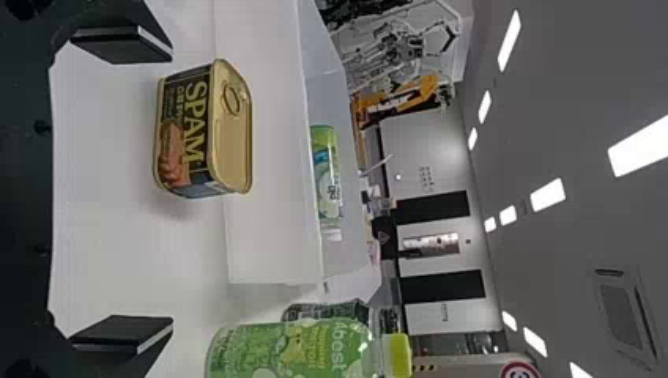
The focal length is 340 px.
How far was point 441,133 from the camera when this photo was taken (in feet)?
32.210

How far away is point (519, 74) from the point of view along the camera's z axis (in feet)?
17.439

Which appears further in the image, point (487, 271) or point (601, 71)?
point (487, 271)

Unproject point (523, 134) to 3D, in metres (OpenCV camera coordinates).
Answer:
(2.966, -0.850, 5.475)

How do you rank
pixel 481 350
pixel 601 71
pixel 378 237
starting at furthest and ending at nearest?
1. pixel 481 350
2. pixel 601 71
3. pixel 378 237

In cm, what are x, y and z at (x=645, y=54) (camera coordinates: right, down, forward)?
(229.0, -99.8, 254.9)

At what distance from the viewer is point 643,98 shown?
2605 millimetres

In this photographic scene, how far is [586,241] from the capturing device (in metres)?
3.811

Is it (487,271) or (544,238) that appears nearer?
(544,238)

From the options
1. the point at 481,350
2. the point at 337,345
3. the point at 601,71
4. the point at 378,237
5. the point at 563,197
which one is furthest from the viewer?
the point at 481,350

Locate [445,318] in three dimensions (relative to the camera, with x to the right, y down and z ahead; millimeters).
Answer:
(2978, 3714, 9609)

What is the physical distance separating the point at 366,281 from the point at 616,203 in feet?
9.585

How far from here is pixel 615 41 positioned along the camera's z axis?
287.1cm

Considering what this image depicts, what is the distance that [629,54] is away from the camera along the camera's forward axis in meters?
2.710

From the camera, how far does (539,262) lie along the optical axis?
218.47 inches

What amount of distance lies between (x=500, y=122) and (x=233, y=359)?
7412 mm

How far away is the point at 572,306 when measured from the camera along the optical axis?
14.561ft

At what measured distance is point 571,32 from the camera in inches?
139.88

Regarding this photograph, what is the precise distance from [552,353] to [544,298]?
2.909 ft

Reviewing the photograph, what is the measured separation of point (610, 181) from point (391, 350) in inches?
151.54

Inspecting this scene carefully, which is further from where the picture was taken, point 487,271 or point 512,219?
point 487,271

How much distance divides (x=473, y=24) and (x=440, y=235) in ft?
18.083

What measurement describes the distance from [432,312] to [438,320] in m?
0.263
